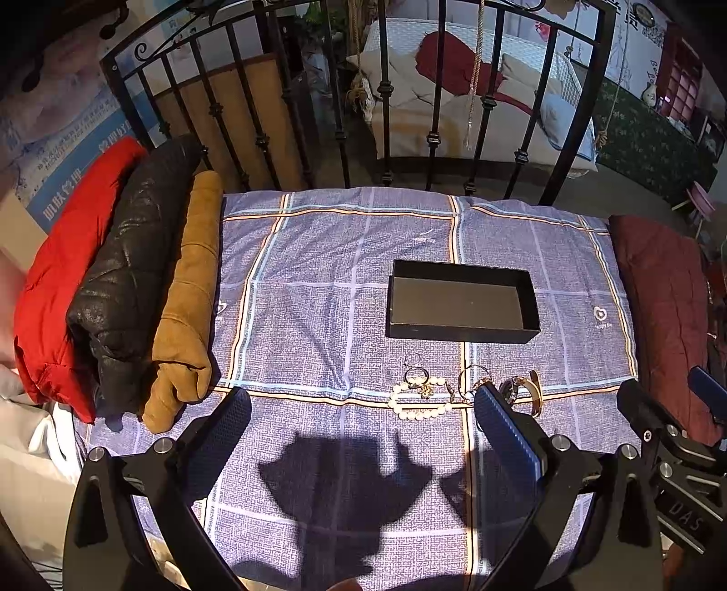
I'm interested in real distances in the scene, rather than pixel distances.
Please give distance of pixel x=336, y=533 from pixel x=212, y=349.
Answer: 0.289 m
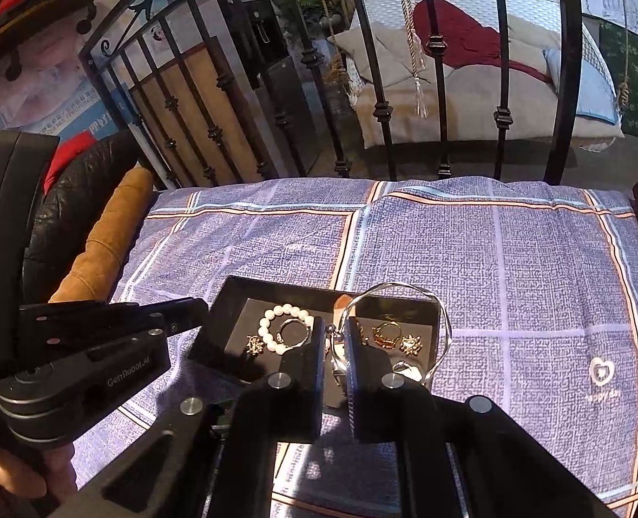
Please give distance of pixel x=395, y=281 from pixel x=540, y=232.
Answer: 0.171 m
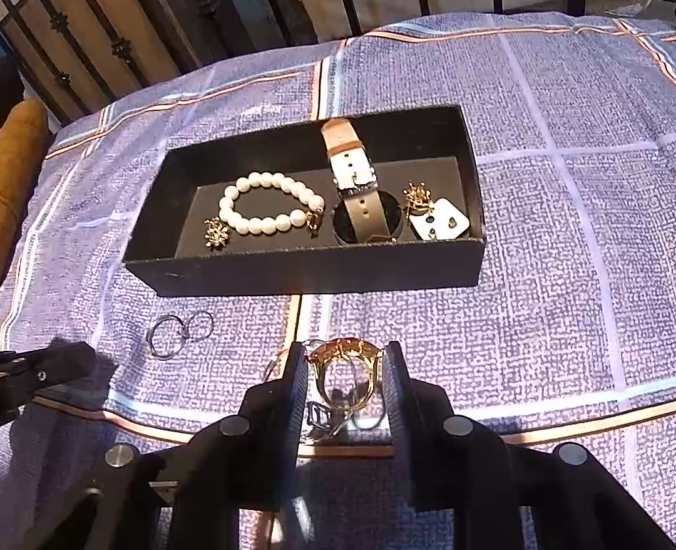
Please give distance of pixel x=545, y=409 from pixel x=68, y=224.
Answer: 0.402 m
